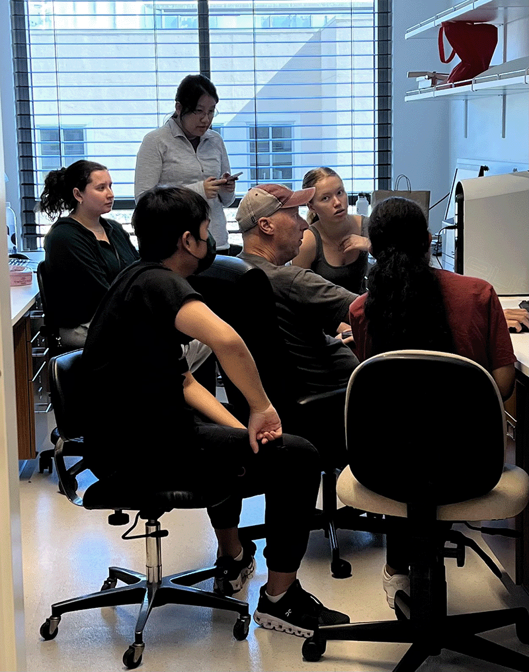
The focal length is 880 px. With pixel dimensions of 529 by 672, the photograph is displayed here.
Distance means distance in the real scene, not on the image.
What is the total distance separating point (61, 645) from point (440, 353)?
1.31 m

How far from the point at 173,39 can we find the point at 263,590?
360 cm

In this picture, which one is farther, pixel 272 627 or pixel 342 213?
pixel 342 213

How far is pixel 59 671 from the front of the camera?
7.32ft

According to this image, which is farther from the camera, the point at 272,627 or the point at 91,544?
the point at 91,544

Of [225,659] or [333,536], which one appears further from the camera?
[333,536]

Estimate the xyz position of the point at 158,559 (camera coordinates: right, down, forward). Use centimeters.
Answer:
(-29, 61, 240)

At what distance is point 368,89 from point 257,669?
12.3 ft

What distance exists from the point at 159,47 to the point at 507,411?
3.44m

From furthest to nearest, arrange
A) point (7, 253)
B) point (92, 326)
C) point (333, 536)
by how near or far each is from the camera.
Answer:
point (333, 536), point (92, 326), point (7, 253)

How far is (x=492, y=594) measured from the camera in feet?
8.54

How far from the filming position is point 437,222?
505 centimetres

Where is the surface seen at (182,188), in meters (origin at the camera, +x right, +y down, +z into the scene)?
(-0.22, -0.39, 2.33)

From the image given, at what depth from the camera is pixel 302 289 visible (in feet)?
8.64

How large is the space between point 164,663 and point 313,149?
3.55 m

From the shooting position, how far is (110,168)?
203 inches

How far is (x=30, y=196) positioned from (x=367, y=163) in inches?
78.2

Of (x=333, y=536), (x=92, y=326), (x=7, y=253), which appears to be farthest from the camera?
(x=333, y=536)

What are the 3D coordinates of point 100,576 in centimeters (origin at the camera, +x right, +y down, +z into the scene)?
(-52, 76, 277)

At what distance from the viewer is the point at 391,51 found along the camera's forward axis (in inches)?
200

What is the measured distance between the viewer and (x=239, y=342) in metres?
2.14

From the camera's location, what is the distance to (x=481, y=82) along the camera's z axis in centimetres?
320

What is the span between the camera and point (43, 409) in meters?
3.95
